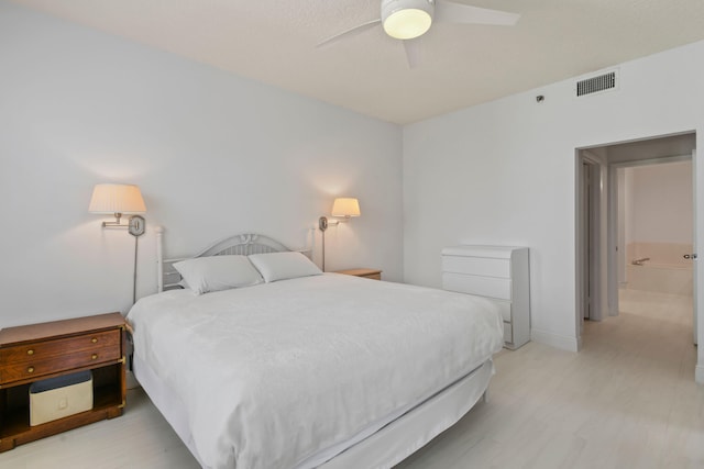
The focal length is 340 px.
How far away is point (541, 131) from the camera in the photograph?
3621 mm

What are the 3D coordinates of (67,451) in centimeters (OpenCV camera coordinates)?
(-164, 125, 194)

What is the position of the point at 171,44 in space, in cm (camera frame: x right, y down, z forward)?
(-150, -158, 280)

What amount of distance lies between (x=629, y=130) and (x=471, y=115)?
64.7 inches

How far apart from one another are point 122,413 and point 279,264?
1.57 meters

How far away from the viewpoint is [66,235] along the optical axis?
8.15 feet

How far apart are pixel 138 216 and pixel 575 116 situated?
13.7 ft

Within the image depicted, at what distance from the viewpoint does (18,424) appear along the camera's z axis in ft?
6.77

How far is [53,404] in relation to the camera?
209 cm

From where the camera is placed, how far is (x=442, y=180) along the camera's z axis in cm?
460

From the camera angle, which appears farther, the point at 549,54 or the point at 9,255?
the point at 549,54

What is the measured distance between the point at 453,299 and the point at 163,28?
2938 millimetres

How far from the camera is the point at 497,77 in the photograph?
11.1 ft

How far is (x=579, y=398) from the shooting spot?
2.47 m

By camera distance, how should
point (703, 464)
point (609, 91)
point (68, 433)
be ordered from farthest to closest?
point (609, 91), point (68, 433), point (703, 464)

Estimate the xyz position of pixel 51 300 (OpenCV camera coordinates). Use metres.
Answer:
(-2.17, 0.48, 2.43)

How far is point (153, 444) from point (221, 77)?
3016mm

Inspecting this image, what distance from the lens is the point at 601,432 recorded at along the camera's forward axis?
2072 millimetres

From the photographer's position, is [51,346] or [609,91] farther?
[609,91]

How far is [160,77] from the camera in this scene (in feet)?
9.46

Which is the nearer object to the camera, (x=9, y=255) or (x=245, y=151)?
(x=9, y=255)

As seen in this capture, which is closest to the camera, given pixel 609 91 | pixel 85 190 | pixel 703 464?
pixel 703 464

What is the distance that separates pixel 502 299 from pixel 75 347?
3595 mm
